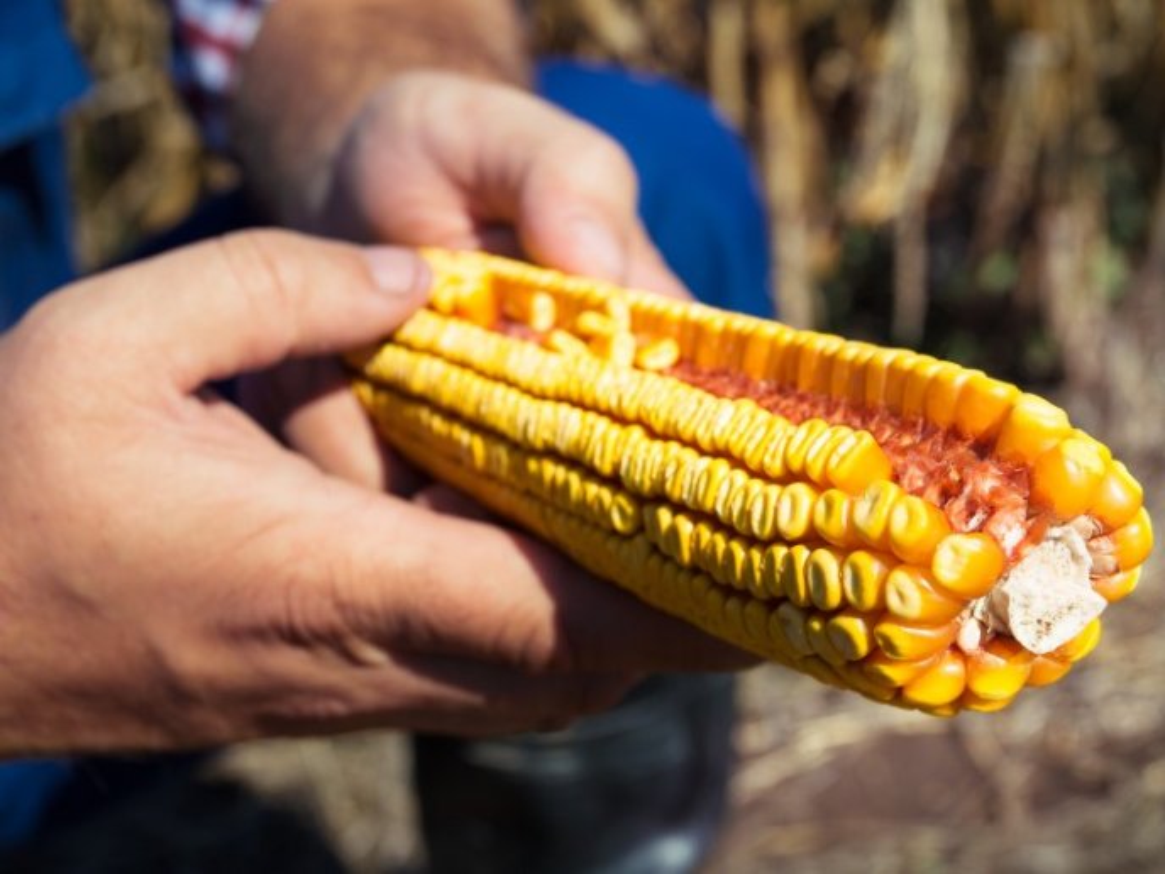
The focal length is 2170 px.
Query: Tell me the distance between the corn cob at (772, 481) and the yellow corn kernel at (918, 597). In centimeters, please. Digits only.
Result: 4.1
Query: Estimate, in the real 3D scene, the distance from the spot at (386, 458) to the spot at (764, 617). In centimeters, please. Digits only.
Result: 16.8
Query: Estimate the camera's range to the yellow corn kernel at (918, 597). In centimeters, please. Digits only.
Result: 35.3
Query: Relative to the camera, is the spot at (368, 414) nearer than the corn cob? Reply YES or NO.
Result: NO.
